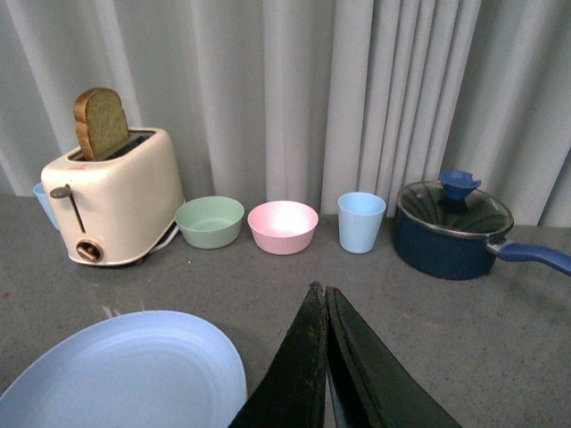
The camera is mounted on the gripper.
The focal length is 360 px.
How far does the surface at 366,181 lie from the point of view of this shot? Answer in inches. 25.7 inches
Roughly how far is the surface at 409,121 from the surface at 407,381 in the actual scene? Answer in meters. 0.579 meters
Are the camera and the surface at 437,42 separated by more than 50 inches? nope
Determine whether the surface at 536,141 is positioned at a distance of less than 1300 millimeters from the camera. yep
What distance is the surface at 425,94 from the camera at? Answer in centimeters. 56.0 centimeters
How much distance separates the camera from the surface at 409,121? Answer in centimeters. 58.2 centimeters
